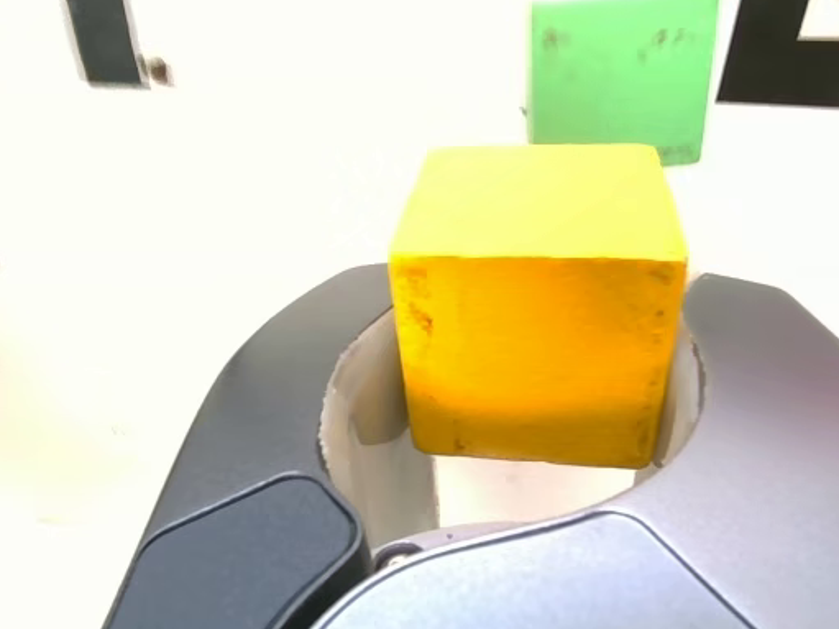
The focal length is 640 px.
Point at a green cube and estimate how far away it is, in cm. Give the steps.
Location: (623, 74)
Edges: (528, 62), (711, 77)
Apparent size = √((711 - 528)² + (77 - 62)²) = 184 px
Actual size ≈ 4.1 cm
Depth = focal length · actual size / apparent size = 640 · 4.1 / 184 = 14.3 cm
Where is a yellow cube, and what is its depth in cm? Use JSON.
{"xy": [542, 360], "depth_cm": 9.0}
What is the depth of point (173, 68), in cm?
19.2
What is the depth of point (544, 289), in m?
0.084
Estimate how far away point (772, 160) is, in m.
0.189
